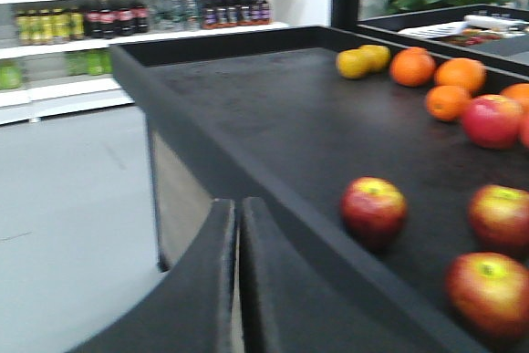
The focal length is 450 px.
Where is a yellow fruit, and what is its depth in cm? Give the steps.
Pixel: (353, 66)
Edges: (336, 64), (370, 64)
Size in the image = 370 - 336 = 34 px
True size ≈ 8.9 cm
Distance = focal length * true size / size in the image = 450 * 8.9 / 34 = 117.8 cm
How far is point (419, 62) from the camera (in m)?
1.09
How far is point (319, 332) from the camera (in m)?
0.06
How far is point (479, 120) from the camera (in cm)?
77.7
